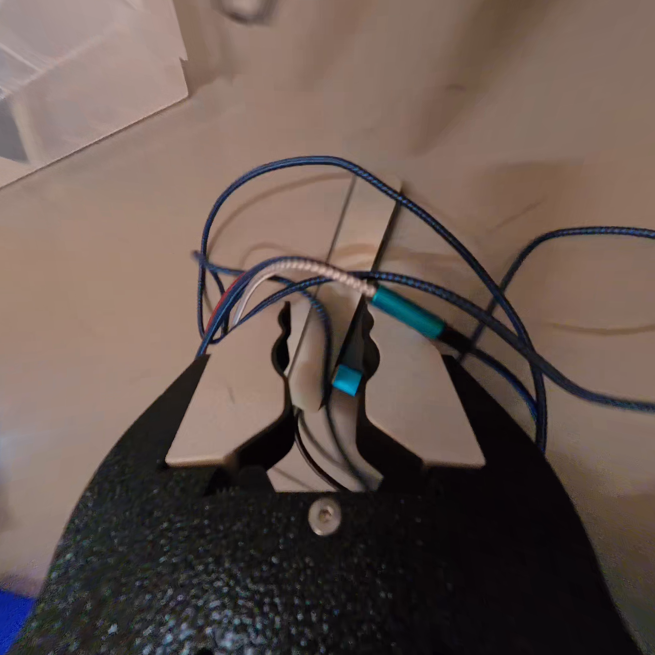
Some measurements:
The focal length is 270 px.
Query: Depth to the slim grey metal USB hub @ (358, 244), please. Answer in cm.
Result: ~16 centimeters
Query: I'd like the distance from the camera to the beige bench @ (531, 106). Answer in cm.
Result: ~13 centimeters
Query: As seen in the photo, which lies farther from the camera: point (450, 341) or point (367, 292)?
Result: Point (450, 341)
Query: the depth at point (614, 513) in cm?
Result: ~15 centimeters
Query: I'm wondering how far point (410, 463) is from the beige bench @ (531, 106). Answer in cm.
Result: ~18 centimeters
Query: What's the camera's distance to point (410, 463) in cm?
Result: ~6 centimeters
